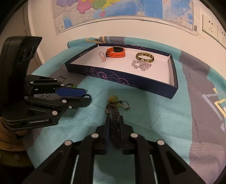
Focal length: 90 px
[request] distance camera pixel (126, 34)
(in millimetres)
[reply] Its depth is about 316 millimetres.
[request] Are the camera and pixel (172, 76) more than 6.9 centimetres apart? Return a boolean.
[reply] True
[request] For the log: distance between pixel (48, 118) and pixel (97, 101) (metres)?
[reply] It comes to 0.094 metres.
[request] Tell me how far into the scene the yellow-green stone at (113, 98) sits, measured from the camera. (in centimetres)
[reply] 14.6 centimetres, roughly.
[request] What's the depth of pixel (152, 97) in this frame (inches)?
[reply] It's about 5.9 inches away.
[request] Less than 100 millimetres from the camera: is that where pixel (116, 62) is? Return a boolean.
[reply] False
